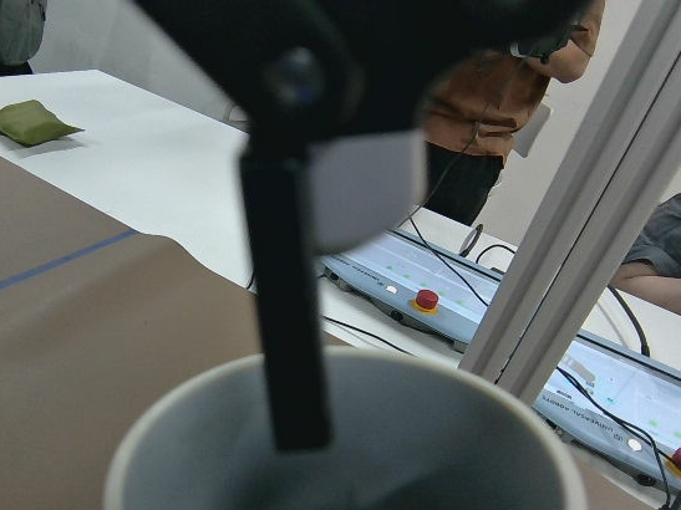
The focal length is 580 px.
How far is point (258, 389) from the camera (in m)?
0.140
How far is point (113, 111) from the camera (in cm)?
125.5
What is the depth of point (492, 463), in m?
0.137
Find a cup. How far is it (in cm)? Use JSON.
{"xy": [445, 490], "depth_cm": 14.8}
